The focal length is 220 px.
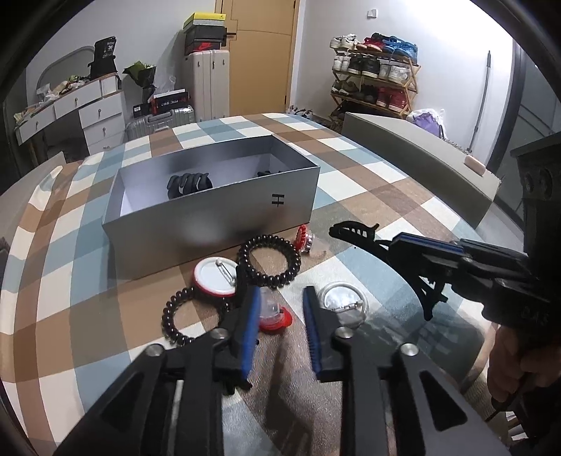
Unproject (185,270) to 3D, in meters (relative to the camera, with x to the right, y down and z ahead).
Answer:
(-0.082, 0.026, 0.170)

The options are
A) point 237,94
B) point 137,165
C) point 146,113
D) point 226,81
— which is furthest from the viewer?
point 237,94

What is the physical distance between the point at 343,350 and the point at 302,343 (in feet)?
0.242

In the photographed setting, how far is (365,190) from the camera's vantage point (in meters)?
0.285

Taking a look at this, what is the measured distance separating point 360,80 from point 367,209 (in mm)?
1602

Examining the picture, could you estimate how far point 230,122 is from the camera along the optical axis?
484 millimetres

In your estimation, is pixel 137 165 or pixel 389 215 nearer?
pixel 137 165

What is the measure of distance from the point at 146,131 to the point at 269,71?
1.540 metres

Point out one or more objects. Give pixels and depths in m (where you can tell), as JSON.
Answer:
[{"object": "box lid", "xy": [421, 165], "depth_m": 0.366}, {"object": "shoe rack", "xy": [375, 77], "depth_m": 1.055}, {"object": "red-rimmed pin badge", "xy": [216, 277], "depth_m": 0.161}, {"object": "clip", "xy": [354, 232], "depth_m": 0.130}, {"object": "open grey box", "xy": [217, 210], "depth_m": 0.158}, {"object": "clear badge", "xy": [345, 303]}]

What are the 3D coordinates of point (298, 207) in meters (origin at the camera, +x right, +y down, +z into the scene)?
(0.017, -0.030, 0.201)

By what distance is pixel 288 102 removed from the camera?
7.100ft

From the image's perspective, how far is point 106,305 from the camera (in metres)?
0.133

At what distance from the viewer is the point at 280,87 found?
2012mm

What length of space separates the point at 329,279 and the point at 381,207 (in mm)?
144

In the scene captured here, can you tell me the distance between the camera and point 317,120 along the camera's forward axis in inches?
73.17

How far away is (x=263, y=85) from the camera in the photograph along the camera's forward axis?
189.1 cm

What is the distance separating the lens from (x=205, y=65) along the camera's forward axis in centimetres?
108.8

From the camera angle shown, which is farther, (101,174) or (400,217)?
(101,174)
